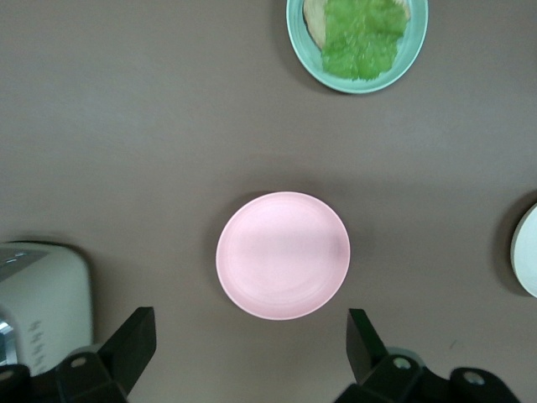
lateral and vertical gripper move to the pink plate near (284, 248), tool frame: right by 29 millimeters / down by 31 millimeters
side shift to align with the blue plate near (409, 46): right by 201 millimeters
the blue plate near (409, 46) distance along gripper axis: 307 millimeters
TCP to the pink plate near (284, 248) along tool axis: 324 millimeters
